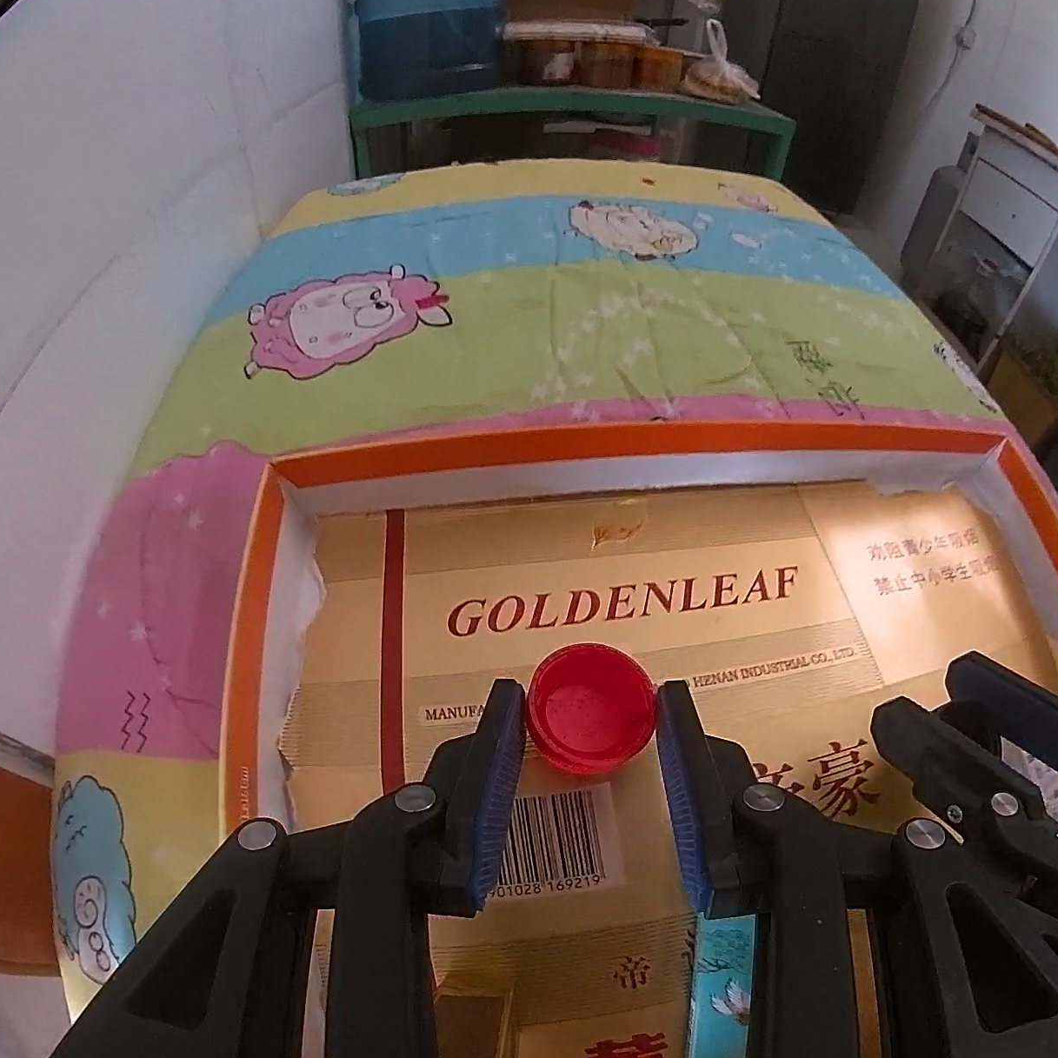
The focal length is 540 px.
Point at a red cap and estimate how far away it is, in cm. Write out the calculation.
Pixel: (589, 720)
Edges: (592, 642), (592, 777)
Size in the image = 777 - 642 = 135 px
Physical size ≈ 3.2 cm
Distance = focal length · physical size / size in the image = 540 · 3.2 / 135 = 12.8 cm
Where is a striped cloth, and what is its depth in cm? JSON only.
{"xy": [605, 309], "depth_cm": 25.8}
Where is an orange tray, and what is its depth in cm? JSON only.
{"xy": [605, 440], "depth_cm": 16.6}
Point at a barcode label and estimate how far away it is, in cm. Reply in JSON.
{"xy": [557, 840], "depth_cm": 12.4}
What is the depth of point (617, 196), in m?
0.36
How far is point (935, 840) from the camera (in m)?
0.06
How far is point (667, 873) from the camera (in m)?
0.12
